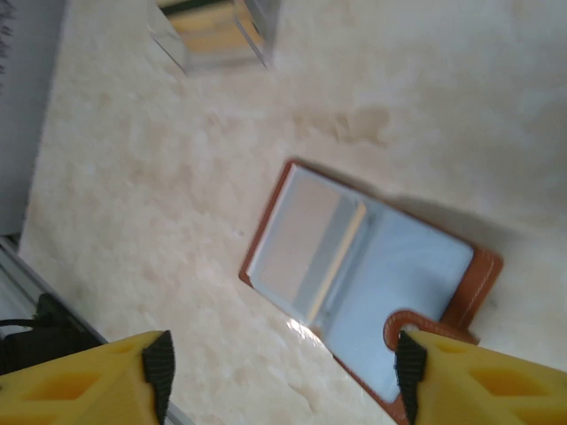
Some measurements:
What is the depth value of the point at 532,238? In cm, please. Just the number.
17.8

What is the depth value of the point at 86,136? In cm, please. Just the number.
45.0

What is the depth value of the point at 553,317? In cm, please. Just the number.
17.1

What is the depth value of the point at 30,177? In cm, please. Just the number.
60.9

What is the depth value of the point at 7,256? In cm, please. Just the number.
57.5

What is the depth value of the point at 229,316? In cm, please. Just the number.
29.1

